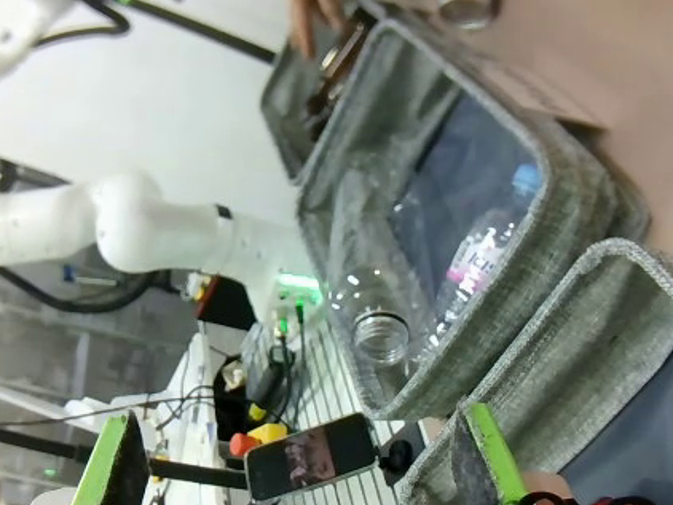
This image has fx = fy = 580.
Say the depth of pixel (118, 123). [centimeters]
153.4
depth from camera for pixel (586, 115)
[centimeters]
39.7
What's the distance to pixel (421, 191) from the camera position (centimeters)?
56.5
